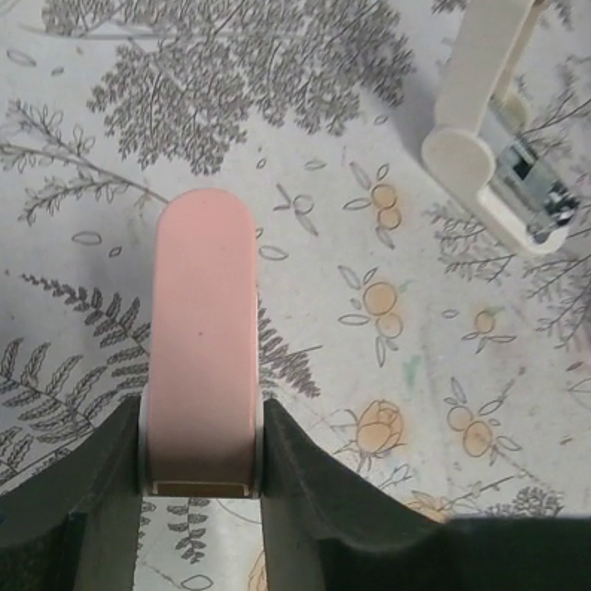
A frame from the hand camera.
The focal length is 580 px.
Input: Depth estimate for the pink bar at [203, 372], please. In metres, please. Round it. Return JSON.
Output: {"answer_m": 0.12}
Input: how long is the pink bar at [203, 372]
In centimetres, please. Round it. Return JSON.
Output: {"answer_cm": 7}
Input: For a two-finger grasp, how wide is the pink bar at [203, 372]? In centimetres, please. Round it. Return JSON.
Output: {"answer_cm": 2}
